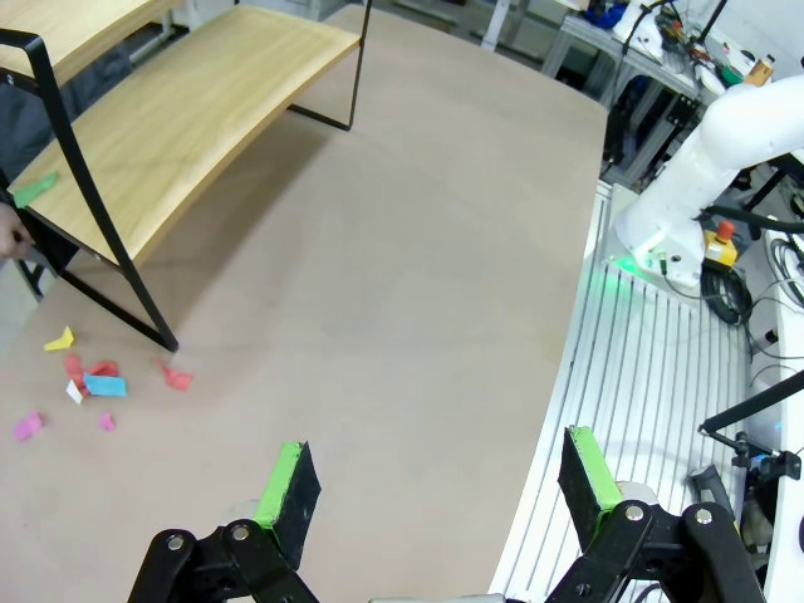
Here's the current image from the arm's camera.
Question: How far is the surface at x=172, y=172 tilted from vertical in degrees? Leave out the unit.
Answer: 89

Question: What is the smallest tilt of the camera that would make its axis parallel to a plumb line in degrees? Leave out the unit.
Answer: 31

